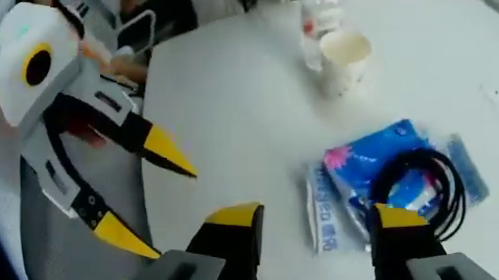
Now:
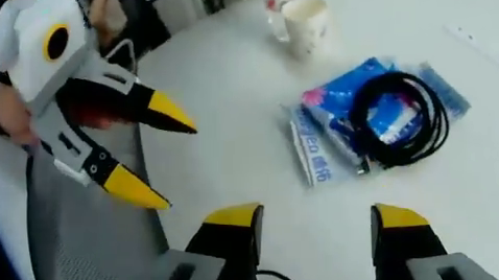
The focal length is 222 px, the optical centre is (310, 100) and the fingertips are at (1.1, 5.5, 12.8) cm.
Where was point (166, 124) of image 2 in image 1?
[166, 164]
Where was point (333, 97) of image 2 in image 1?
[357, 161]
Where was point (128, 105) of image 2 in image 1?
[123, 136]
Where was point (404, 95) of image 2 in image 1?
[429, 172]
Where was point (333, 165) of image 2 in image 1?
[342, 235]
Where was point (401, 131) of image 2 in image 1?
[418, 211]
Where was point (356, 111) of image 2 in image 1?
[379, 187]
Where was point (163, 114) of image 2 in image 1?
[160, 156]
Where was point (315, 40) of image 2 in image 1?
[350, 84]
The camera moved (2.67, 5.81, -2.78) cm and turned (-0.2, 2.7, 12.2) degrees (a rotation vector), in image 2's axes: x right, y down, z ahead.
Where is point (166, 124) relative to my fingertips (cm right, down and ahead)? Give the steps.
In image 1: (166, 164)
Lens distortion: too large to triangulate
Depth by eye ≈ 15.9 cm
Right of the camera ≈ -12.3 cm
Down from the camera ≈ 2.1 cm
Offset = (right, down, depth) − fingertips = (-12.3, 2.1, 15.9) − (1.1, 5.5, 12.8) = (-13.4, -3.4, 3.1) cm
Is that point where the fingertips would close? no
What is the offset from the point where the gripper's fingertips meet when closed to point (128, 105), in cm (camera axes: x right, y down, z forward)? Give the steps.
In image 1: (123, 136)
Lens distortion: too large to triangulate
Depth by eye ≈ 13.8 cm
Right of the camera ≈ -15.1 cm
Down from the camera ≈ 0.4 cm
Offset = (right, down, depth) − fingertips = (-15.1, 0.4, 13.8) − (1.1, 5.5, 12.8) = (-16.2, -5.1, 1.0) cm
Is that point where the fingertips would close? no
